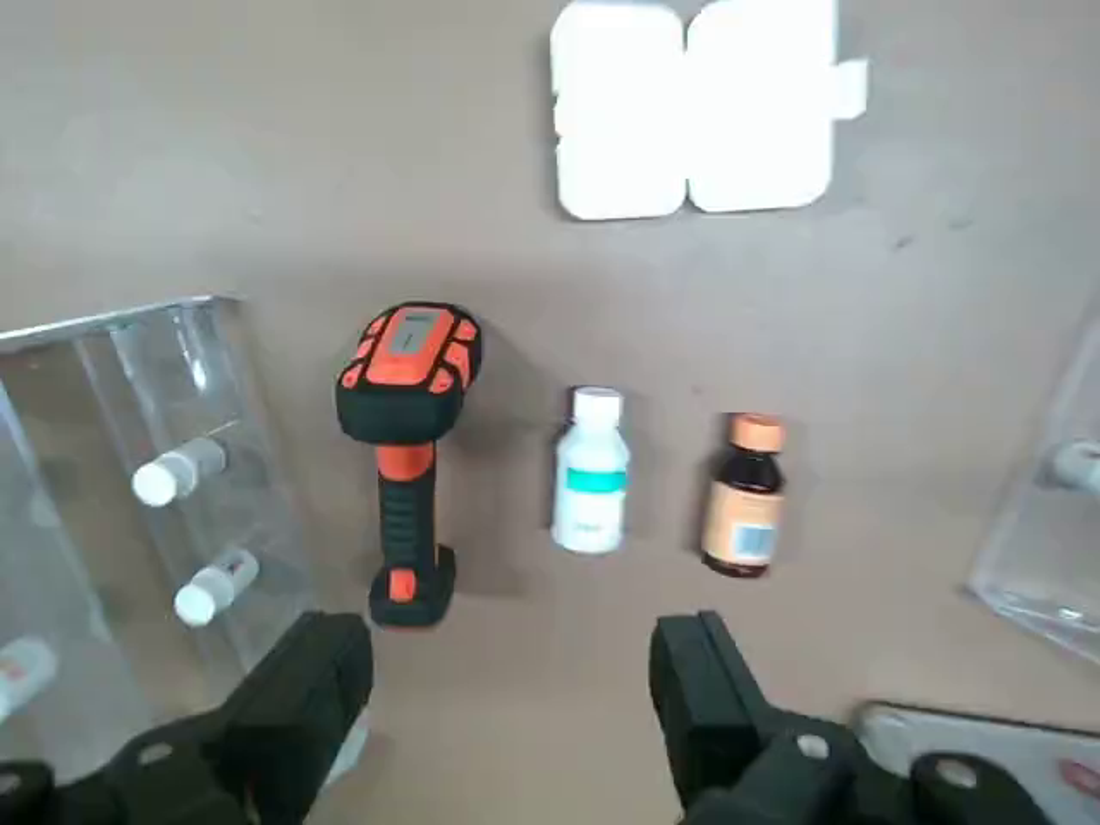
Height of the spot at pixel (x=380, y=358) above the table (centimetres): 7.3
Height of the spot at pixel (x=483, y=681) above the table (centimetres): 0.0
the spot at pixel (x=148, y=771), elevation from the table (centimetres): 35.9
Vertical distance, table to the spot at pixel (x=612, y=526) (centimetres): 3.9
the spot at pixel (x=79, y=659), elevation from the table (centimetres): 8.7
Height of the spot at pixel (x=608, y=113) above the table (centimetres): 2.3
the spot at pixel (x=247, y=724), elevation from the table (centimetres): 34.7
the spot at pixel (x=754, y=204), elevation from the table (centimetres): 1.9
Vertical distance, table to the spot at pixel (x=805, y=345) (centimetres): 0.0
